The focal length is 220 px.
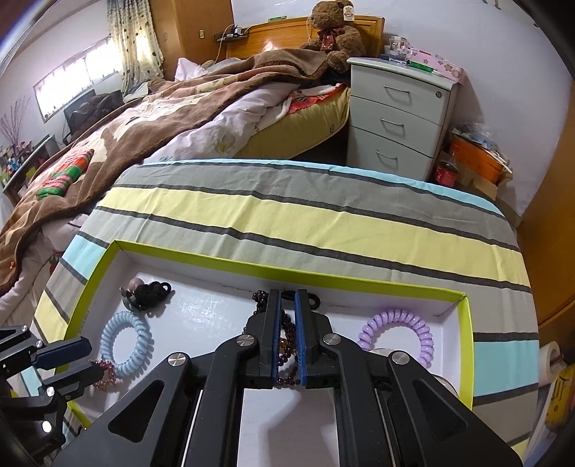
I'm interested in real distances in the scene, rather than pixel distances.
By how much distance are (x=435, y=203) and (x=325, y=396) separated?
209 millimetres

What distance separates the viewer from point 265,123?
614 mm

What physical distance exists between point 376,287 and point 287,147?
0.686 m

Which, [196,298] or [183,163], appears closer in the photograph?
[196,298]

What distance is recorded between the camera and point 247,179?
0.234 m

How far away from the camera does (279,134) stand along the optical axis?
66.2 cm

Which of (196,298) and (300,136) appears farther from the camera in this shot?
(300,136)

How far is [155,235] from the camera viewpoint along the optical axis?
0.643 ft

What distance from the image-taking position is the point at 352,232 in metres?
0.181

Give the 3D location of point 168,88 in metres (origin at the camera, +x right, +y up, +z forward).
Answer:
(-0.806, 1.049, 1.082)

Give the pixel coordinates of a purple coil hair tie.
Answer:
[395, 329]

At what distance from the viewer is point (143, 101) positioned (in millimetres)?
1138

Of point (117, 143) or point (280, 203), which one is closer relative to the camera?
point (280, 203)

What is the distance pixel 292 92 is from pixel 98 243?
30.94 inches

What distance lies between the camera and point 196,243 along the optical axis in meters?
0.185

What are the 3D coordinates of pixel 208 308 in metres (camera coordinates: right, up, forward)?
(-0.054, -0.047, 0.144)

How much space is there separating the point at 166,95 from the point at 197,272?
4.773ft

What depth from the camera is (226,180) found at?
9.37 inches
